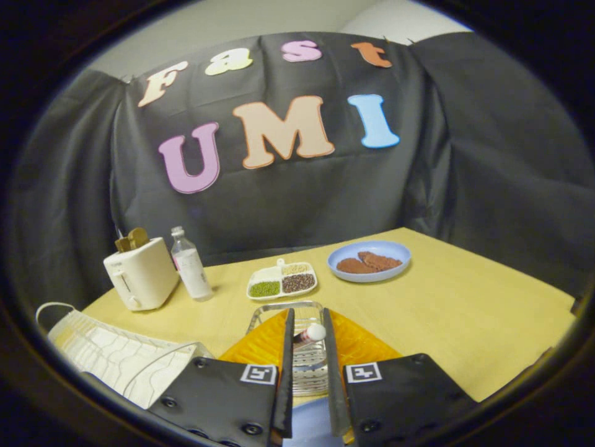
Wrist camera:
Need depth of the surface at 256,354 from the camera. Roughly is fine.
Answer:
8 cm
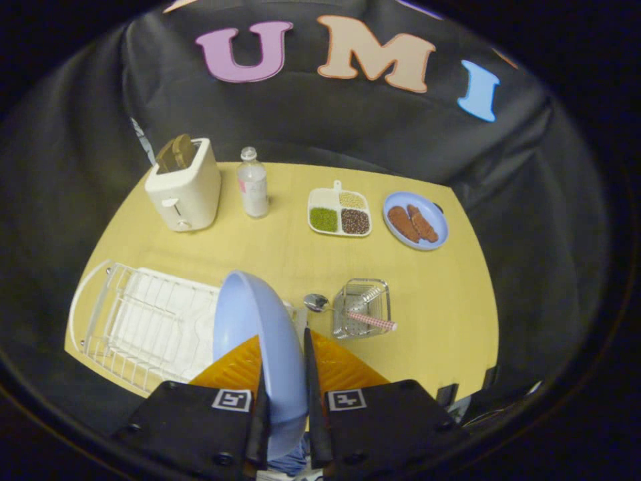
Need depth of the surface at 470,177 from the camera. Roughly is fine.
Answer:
71 cm
